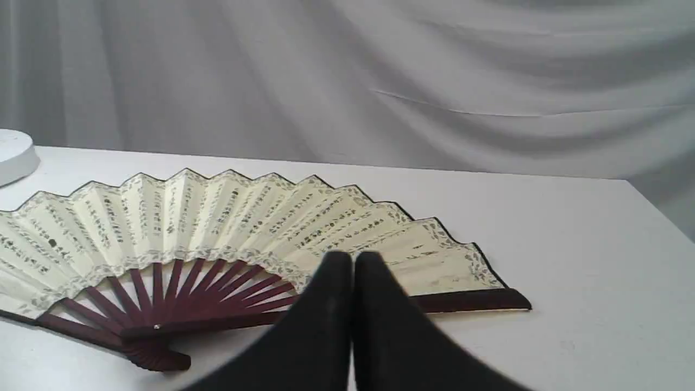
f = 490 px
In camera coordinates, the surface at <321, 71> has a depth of 1.4 m.
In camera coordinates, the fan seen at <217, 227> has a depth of 0.5 m.
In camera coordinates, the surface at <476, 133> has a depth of 1.5 m.
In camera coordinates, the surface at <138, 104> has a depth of 1.4 m.
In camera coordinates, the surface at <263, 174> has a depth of 0.7 m.
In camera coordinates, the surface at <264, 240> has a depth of 0.5 m.
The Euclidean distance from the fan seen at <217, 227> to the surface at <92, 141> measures 1.1 m.
